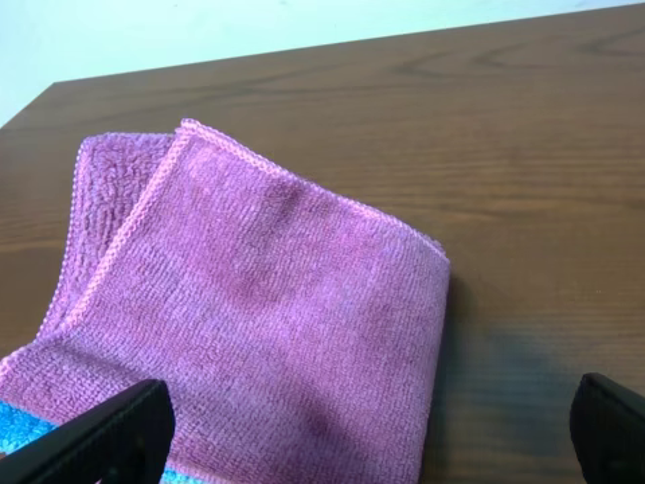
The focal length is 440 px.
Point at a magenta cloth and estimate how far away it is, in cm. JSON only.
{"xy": [250, 291], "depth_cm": 17.3}
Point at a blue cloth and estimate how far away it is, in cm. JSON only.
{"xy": [6, 429], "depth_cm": 16.9}
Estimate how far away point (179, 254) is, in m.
0.169
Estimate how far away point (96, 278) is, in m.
0.165
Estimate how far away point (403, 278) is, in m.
0.180
